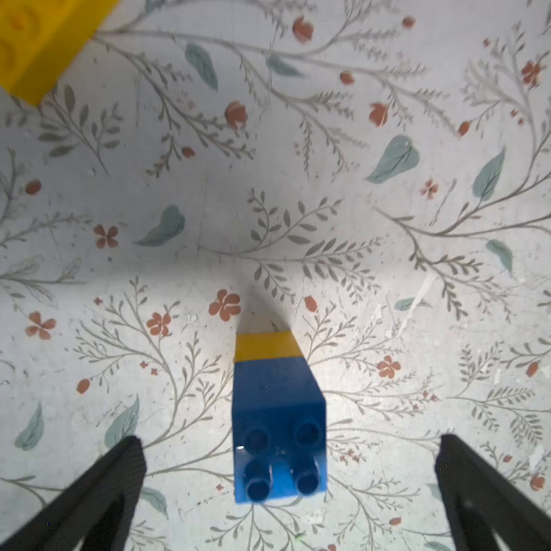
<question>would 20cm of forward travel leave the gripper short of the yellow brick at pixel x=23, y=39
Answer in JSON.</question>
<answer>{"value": false}</answer>
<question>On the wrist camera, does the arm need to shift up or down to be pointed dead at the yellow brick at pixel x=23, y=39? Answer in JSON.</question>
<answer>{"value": "up"}</answer>
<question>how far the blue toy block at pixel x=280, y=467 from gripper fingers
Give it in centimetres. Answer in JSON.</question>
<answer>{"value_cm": 1.0}</answer>
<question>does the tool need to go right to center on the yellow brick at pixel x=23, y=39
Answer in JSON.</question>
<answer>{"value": false}</answer>
